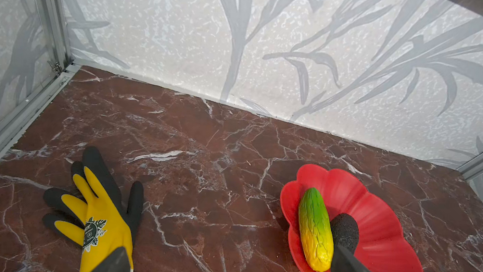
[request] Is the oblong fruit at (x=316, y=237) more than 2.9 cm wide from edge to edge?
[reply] Yes.
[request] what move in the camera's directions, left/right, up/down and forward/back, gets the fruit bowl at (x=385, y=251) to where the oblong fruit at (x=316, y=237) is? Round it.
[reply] 14 cm left, 5 cm up and 5 cm back.
